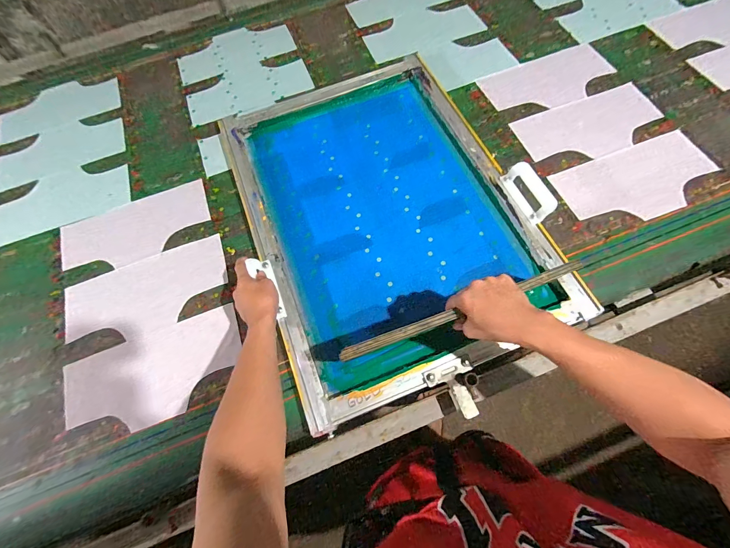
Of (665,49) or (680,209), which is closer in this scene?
(680,209)

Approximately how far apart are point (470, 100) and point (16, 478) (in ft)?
3.79

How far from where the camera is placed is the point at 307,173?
29.42 inches

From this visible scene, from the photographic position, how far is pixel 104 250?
2.367 feet

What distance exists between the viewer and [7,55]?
1358 millimetres

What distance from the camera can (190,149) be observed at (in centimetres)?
81.9

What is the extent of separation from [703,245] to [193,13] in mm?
1476

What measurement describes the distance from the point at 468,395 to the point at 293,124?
28.09 inches

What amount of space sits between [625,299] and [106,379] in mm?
958

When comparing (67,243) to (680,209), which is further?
(67,243)

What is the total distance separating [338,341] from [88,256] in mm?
589

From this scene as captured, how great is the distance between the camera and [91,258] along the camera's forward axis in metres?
0.72

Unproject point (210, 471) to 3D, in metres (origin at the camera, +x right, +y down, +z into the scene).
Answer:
(-0.153, 0.196, 0.327)

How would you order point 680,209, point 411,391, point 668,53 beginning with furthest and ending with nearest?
point 668,53 > point 680,209 > point 411,391

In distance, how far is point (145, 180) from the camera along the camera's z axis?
0.79 m

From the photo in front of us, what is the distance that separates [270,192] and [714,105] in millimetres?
1017

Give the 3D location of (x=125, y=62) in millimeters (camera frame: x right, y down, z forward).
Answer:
(-705, -624, 973)

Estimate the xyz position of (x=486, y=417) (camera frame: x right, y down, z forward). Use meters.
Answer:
(0.478, 0.565, 1.301)

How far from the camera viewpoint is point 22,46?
1.36m

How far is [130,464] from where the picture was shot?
1.854 feet

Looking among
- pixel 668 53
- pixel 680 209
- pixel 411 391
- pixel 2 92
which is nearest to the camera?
pixel 411 391

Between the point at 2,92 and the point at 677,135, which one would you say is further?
the point at 2,92

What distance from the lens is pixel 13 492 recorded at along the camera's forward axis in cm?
54.0
